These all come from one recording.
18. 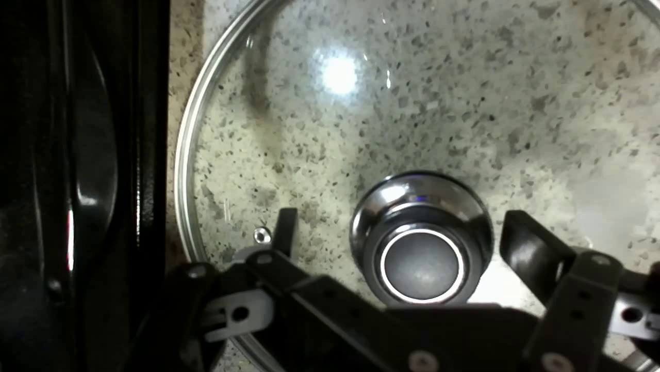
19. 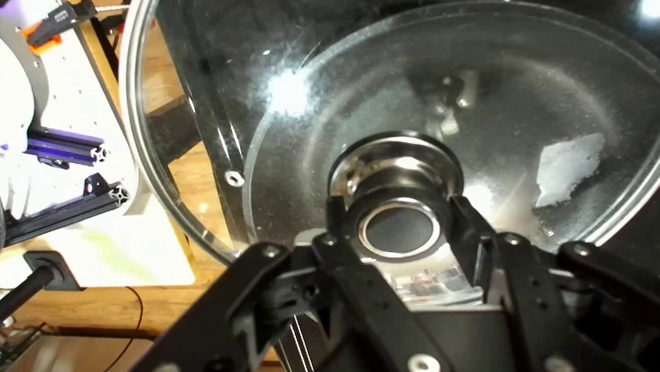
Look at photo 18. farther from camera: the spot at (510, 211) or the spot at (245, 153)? the spot at (245, 153)
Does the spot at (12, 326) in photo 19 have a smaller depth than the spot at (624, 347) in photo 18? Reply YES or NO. NO
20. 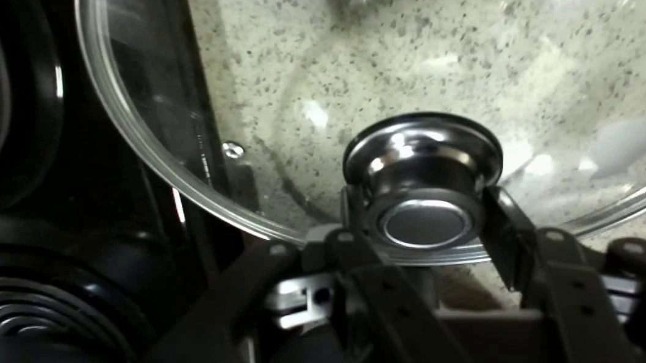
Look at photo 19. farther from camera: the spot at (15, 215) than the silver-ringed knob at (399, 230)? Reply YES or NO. YES
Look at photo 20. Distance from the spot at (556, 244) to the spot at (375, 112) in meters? 0.181 metres
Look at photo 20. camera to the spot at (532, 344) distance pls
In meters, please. 0.087 metres
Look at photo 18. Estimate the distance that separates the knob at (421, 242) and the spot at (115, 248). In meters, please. 0.172 metres
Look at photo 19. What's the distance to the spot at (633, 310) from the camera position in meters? 0.100 metres
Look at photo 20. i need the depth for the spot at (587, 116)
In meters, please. 0.265 metres
